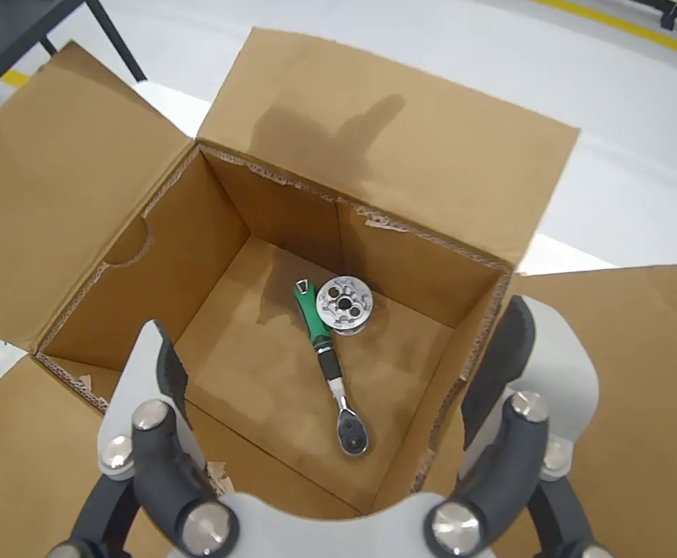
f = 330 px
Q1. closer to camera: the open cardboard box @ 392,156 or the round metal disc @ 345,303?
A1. open cardboard box

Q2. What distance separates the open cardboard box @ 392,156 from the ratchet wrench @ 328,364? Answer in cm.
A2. 21.9

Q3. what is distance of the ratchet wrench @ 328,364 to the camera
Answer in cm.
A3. 35.8

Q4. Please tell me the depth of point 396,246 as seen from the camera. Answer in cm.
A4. 30.1

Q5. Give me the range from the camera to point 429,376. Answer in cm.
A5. 36.0

